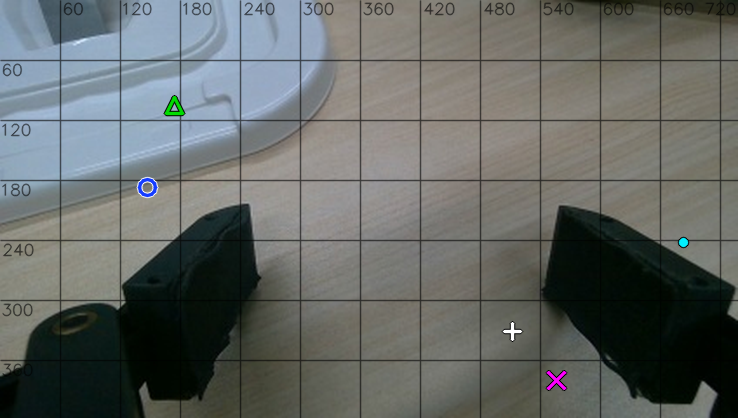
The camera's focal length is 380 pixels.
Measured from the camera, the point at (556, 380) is 0.097 m away.
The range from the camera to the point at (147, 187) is 0.120 m.
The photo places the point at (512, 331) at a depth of 0.102 m.
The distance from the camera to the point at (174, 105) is 0.123 m.
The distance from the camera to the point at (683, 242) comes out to 0.114 m.
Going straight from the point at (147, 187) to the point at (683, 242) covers 0.167 m.
